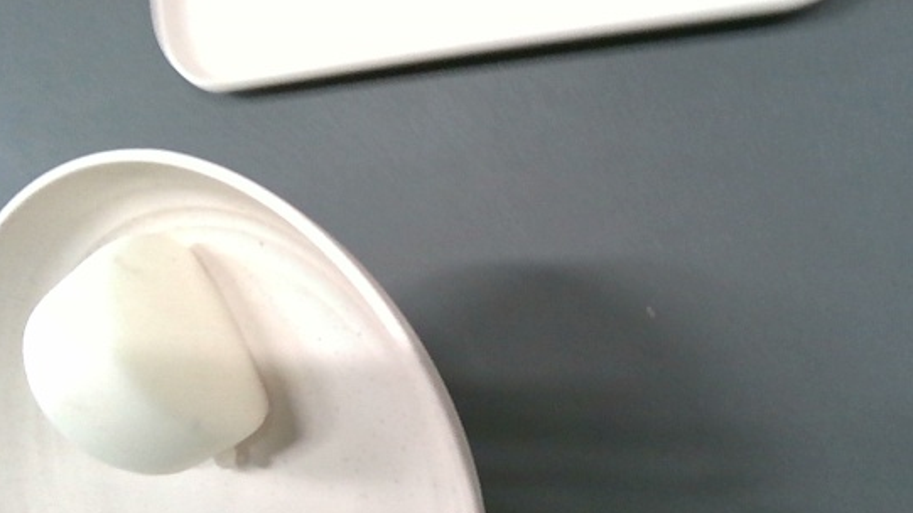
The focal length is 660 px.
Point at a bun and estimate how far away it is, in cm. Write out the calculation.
Location: (147, 353)
Endpoints: (79, 266), (197, 463)
Span in the image = √((197 − 79)² + (463 − 266)²) = 230 px
Real span ≈ 5.9 cm
Distance = focal length × real span ÷ span in the image = 660 × 5.9 ÷ 230 = 16.9 cm
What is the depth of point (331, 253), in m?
0.136
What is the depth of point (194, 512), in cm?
20.1
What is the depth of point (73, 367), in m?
0.153
